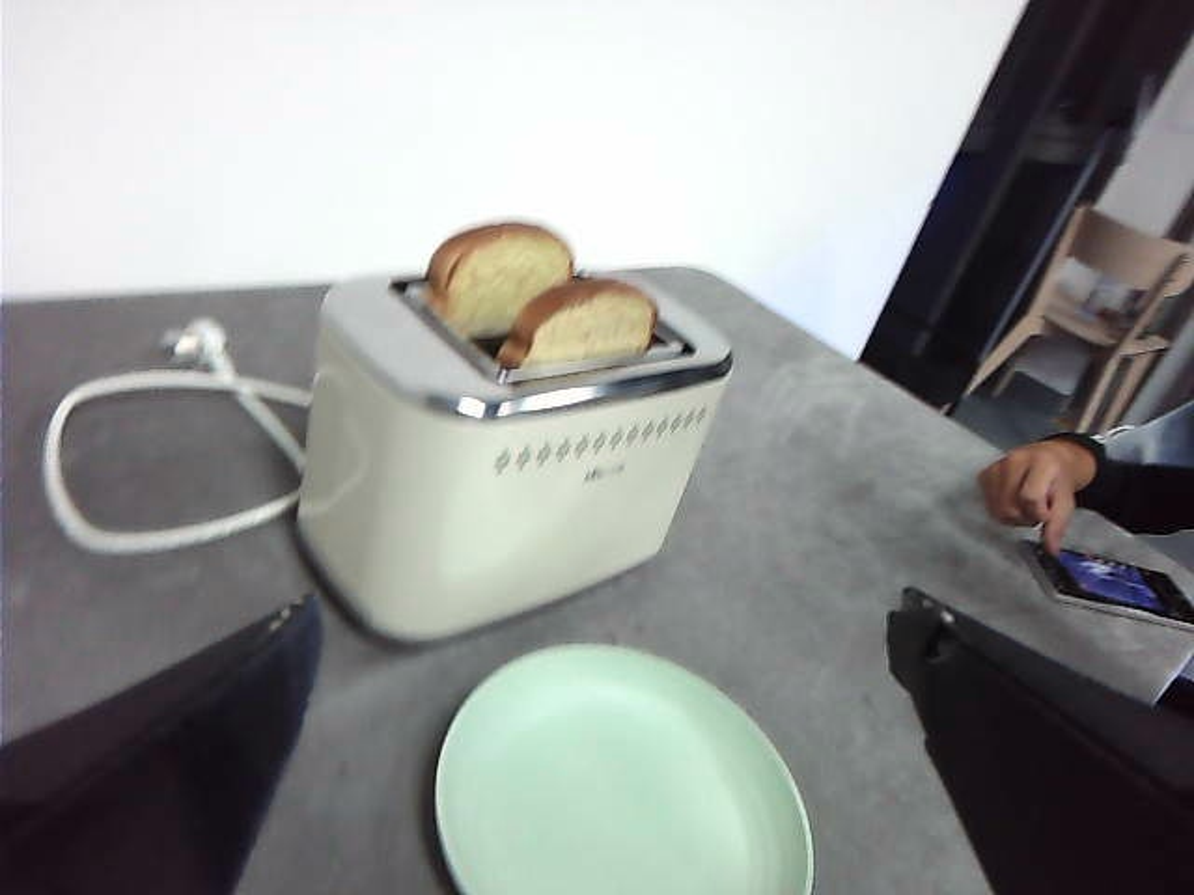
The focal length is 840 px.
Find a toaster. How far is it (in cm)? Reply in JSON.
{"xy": [474, 493], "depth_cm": 44.5}
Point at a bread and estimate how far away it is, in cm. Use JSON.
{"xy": [586, 317], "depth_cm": 46.3}
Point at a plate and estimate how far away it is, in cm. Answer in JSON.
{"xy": [603, 772], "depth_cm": 46.7}
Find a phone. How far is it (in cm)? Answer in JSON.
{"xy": [1079, 578], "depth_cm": 79.7}
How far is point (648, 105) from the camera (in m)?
1.058
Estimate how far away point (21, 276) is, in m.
0.708
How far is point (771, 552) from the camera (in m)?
0.704
